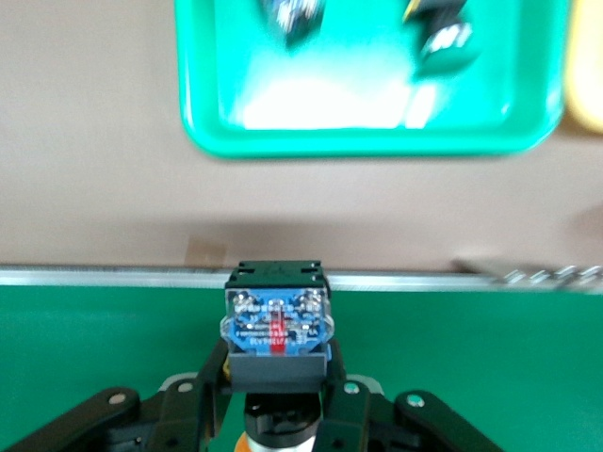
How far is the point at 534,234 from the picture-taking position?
28.1cm

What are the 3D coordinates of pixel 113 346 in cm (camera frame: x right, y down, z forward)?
(-11.2, 7.0, 21.3)

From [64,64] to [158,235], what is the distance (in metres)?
0.14

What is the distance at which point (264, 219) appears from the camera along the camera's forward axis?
27.7cm

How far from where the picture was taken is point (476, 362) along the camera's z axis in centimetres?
21.8

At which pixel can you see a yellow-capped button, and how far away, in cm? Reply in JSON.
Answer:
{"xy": [278, 325], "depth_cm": 12.9}

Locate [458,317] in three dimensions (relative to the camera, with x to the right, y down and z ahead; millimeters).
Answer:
(91, 53, 214)

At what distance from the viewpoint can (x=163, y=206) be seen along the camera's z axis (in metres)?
0.28

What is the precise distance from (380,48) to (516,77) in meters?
0.10

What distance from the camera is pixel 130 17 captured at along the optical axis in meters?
0.26

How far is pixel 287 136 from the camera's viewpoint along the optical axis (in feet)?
0.83

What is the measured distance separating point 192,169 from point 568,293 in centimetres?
26.0

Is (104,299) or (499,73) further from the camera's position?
(499,73)

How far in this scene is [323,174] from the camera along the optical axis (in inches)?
10.73

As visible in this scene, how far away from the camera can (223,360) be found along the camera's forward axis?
0.14 m

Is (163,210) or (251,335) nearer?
(251,335)

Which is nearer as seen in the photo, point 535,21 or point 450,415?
point 450,415

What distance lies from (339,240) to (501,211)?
0.414 ft
